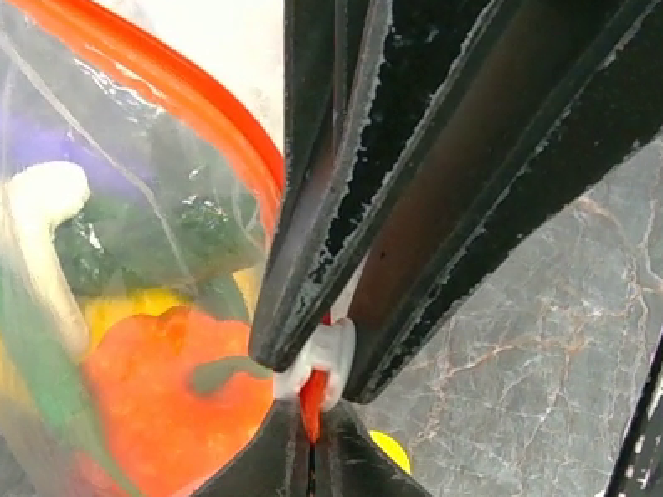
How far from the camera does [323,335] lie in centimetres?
10.8

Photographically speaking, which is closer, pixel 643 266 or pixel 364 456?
pixel 364 456

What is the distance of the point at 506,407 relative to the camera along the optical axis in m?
0.372

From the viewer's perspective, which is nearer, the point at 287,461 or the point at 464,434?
the point at 287,461

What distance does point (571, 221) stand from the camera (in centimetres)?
44.7

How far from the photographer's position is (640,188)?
46.8 cm

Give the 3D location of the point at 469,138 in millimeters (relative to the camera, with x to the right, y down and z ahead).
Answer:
(17, -13, 91)

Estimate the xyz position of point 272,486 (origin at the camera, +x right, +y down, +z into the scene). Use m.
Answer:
(-0.007, 0.030, 0.089)

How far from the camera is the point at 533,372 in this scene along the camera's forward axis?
1.265 feet

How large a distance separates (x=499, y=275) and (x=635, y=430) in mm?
111

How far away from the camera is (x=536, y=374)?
0.385 metres

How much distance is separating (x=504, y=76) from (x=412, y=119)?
13 millimetres

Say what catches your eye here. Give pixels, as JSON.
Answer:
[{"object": "thin orange-red zipper strip", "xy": [107, 51]}]

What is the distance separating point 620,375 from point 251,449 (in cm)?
33.3

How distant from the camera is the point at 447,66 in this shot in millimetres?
80

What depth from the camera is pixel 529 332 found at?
39.9 cm

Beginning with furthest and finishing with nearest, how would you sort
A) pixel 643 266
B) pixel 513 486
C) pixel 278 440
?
pixel 643 266
pixel 513 486
pixel 278 440

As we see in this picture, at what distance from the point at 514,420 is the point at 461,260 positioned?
29.8 centimetres
